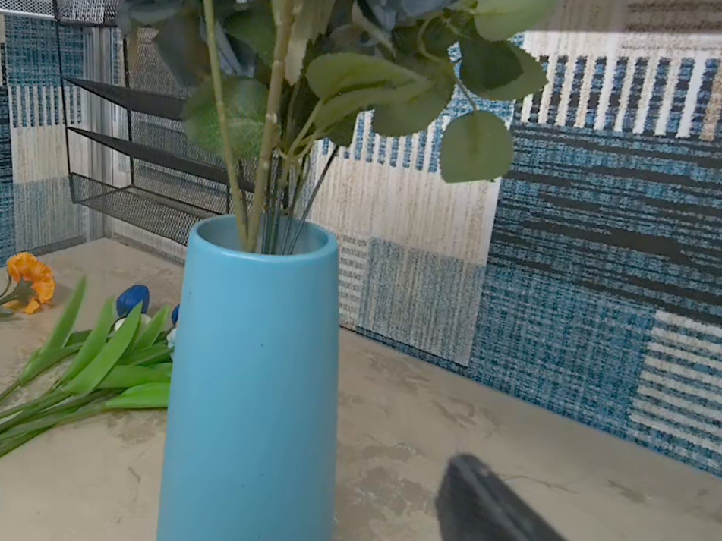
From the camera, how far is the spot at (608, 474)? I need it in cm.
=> 50.8 centimetres
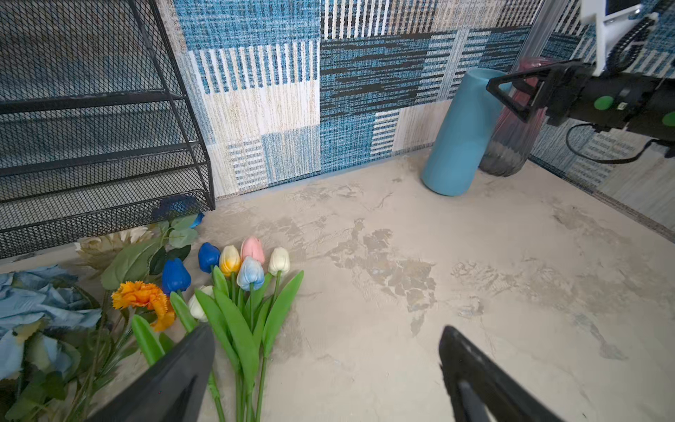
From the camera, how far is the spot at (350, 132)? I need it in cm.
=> 56.0 centimetres
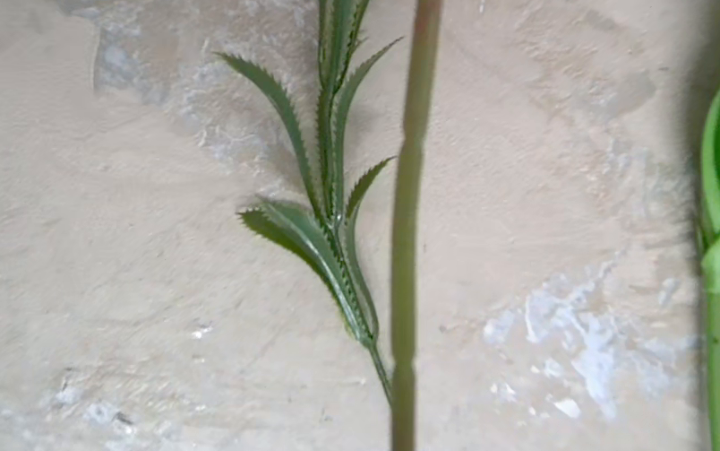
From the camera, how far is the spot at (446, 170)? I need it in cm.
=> 18.2 centimetres
